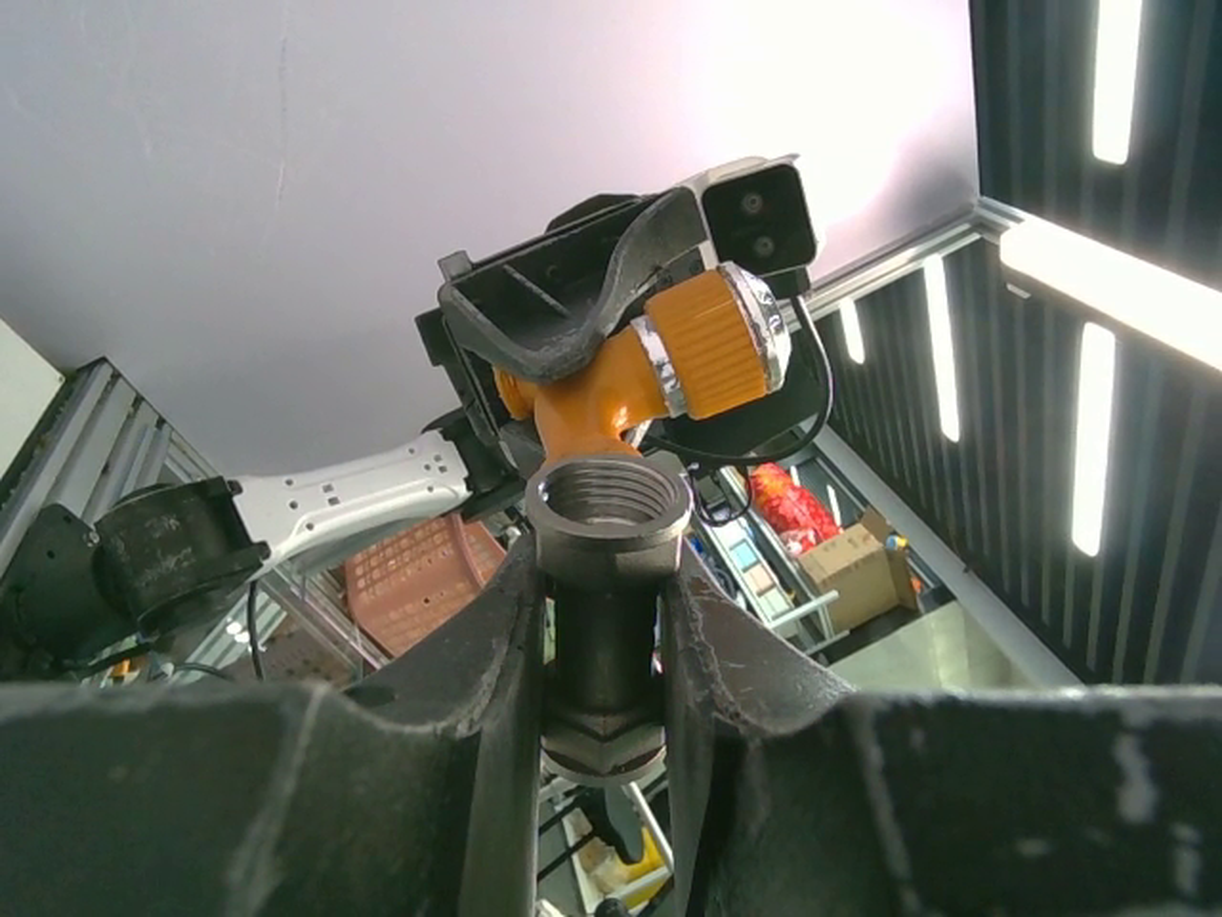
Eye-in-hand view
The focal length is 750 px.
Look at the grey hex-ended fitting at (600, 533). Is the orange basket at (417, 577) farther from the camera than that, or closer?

farther

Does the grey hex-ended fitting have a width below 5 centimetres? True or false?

true

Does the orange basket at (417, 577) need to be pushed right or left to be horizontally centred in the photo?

right

